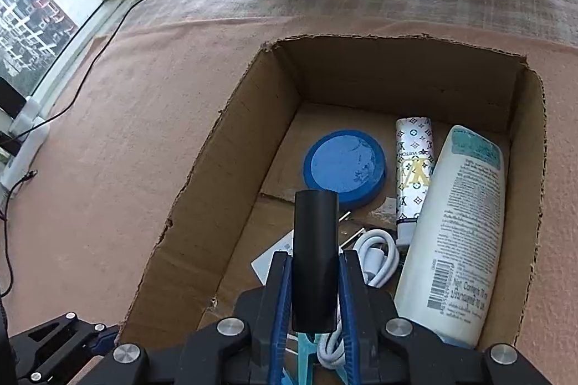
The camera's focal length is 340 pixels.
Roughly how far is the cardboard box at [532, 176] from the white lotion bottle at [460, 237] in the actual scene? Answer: about 4.3 centimetres
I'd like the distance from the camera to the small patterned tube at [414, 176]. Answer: about 18.5 centimetres
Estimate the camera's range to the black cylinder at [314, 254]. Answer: about 11.1 centimetres
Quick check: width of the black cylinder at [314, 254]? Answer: about 1.6 centimetres
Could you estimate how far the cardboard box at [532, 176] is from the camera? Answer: about 13.1 centimetres
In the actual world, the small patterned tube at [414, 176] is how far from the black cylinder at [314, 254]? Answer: about 9.5 centimetres
